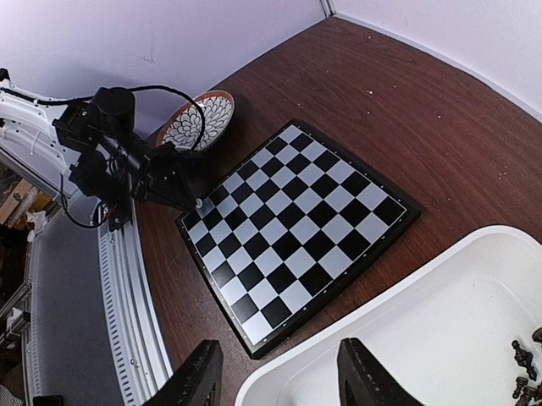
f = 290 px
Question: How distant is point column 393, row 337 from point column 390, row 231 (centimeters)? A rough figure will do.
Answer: 13cm.

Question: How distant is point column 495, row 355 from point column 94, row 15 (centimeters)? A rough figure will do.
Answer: 96cm.

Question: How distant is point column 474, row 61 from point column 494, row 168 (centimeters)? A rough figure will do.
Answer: 25cm.

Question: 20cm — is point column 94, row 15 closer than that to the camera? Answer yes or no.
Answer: No.

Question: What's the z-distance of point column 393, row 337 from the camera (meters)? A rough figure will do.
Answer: 0.28m.

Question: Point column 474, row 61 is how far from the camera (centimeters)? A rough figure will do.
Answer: 41cm.

